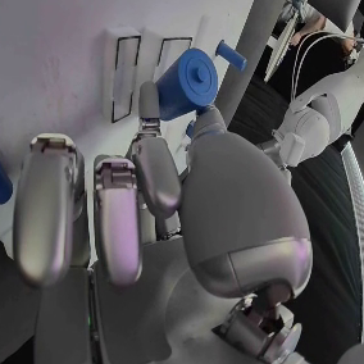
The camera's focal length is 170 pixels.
Which is the more distant of the point at (49,49) and the point at (222,35)?
the point at (222,35)
Say the depth of the point at (99,113).
12.1 centimeters
Compute the depth of the point at (273,104) in camera coordinates.
187.1 centimeters
Measure the point at (200,31) to the point at (222,35), straight line.
6.2 centimeters
Range to the point at (319,218)?
118.7 centimeters
